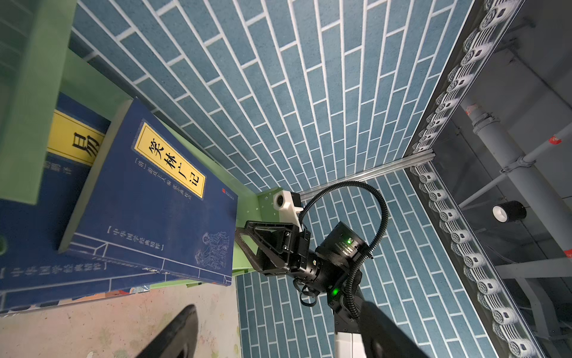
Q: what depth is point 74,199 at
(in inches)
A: Looks like 5 in.
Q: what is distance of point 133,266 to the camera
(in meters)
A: The camera is 0.15 m from point 133,266.
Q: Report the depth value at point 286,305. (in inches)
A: That's 33 in.
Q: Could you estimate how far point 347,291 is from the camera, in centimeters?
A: Around 32 cm.
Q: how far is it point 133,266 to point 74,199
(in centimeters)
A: Around 6 cm.
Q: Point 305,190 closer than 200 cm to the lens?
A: yes
